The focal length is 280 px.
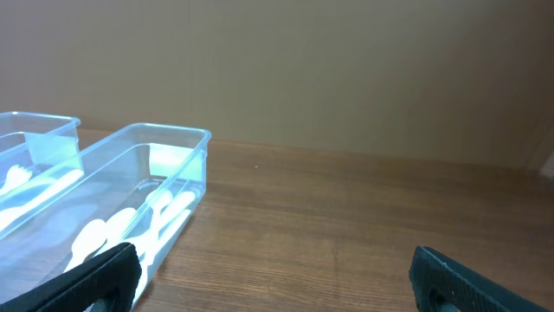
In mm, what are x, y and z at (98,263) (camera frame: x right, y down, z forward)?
(-48, 29, 76)

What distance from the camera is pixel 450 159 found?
0.62 m

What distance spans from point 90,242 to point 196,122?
14.04 inches

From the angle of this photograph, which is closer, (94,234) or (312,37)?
(94,234)

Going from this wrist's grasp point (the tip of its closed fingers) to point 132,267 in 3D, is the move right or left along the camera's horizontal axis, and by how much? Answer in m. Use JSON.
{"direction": "left", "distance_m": 0.046}

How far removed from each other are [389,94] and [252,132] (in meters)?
0.30

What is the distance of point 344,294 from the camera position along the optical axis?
0.30 metres

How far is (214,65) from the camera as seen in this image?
0.57 m

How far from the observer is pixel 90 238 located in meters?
0.33

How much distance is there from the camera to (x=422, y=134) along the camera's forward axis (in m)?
0.60

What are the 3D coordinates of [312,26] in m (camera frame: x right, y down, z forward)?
(0.072, -0.239, 0.522)

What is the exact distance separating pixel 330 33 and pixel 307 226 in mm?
358

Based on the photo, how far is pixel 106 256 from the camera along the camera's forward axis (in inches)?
3.13

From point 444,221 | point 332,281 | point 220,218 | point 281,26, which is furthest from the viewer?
point 281,26

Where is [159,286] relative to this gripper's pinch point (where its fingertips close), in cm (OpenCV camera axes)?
(-12.0, 10.3, 19.7)

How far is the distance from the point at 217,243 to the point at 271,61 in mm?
366

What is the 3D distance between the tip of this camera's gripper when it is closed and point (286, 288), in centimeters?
23.4

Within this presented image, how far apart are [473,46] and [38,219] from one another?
0.72 metres

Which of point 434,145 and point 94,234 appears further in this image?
point 434,145

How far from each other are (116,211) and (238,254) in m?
0.19

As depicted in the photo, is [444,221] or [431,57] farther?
[431,57]

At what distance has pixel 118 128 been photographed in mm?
653

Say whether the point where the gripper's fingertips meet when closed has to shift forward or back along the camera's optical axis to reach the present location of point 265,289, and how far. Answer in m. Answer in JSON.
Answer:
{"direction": "forward", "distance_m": 0.204}

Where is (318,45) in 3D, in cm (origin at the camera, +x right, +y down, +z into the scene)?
(8.3, -20.9, 53.6)

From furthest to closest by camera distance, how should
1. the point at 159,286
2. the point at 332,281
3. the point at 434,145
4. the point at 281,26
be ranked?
1. the point at 434,145
2. the point at 281,26
3. the point at 332,281
4. the point at 159,286

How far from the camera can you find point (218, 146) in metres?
0.61

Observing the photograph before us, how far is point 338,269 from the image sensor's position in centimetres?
32.9
